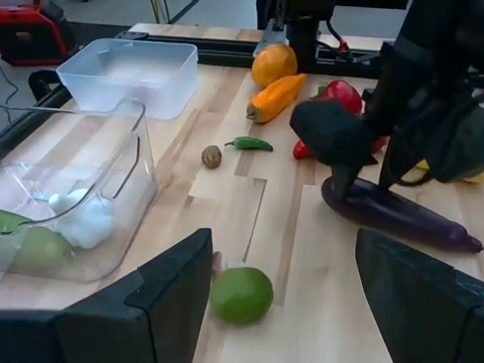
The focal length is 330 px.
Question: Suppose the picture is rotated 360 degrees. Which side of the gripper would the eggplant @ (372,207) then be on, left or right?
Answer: right

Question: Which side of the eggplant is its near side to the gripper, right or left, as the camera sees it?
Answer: left

